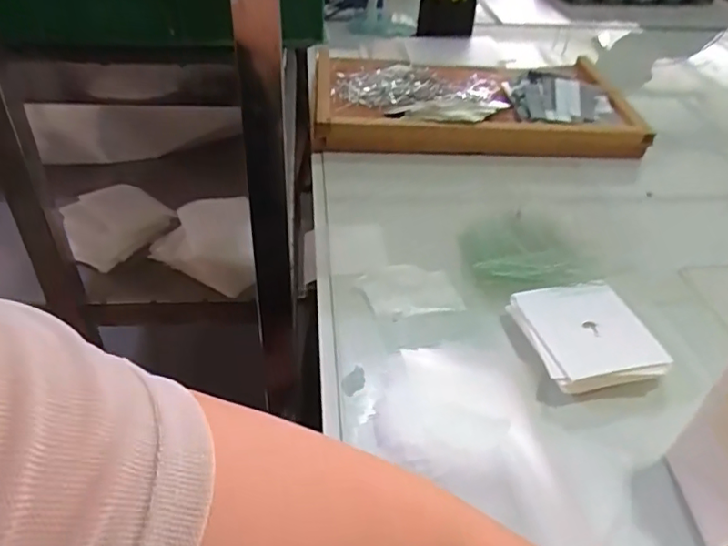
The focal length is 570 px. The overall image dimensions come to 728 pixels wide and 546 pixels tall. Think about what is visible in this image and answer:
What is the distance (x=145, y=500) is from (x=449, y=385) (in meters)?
0.32

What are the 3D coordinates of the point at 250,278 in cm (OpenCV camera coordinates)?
(-13.3, 0.6, 67.5)

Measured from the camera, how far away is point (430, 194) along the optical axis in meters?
0.82

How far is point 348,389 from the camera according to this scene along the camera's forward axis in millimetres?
473

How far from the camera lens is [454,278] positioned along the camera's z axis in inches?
22.81

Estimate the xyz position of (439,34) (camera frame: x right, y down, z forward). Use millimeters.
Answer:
(150, -473, 1135)

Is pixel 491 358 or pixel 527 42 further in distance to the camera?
pixel 527 42

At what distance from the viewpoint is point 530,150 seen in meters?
0.80

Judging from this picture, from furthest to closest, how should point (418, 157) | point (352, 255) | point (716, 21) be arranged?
point (716, 21) > point (418, 157) > point (352, 255)

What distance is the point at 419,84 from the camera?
2.924 ft

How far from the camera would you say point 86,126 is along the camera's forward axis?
81.7cm

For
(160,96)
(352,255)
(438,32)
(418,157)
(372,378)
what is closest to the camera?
(372,378)

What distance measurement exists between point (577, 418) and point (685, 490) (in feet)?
0.29

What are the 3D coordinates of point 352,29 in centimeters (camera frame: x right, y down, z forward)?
(-2.3, -49.1, 115.7)

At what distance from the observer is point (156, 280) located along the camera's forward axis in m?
0.67

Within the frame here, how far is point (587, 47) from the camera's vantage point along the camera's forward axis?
78.99 inches

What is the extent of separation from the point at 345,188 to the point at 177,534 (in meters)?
0.64

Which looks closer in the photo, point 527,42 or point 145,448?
point 145,448

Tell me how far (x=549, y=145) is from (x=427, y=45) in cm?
42.4

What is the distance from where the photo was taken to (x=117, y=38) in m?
0.56

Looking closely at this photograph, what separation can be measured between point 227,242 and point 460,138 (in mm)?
346

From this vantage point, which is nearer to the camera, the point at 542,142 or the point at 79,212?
the point at 79,212

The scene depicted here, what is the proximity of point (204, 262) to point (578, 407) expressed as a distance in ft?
1.41
